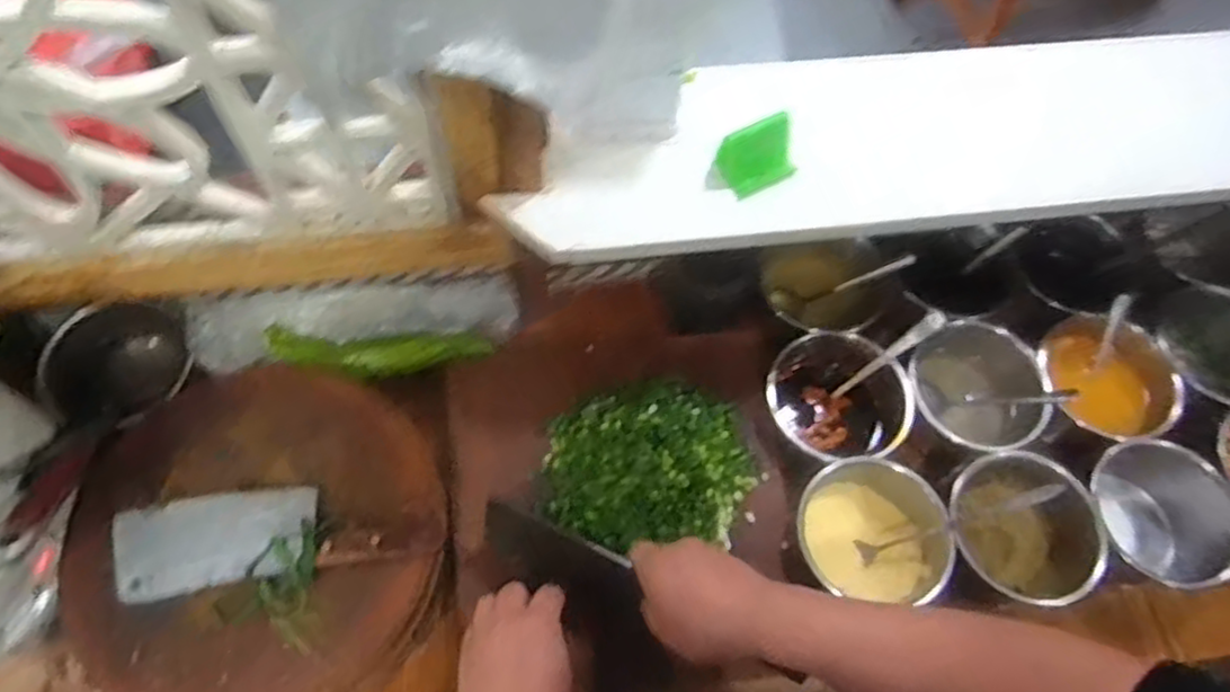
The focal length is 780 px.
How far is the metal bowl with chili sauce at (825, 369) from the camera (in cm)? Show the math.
Edge pixels: (765, 397), (913, 397)
Actual size ≈ 14.7 cm
Size in pixels = 913 − 765 = 148 px
Distance = focal length × actual size ÷ size in pixels = 780 × 14.7 ÷ 148 = 77.5 cm
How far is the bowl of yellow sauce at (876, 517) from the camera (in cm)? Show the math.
Edge pixels: (797, 538), (954, 538)
Actual size ≈ 14.3 cm
Size in pixels = 954 − 797 = 157 px
Distance = focal length × actual size ÷ size in pixels = 780 × 14.3 ÷ 157 = 71.0 cm
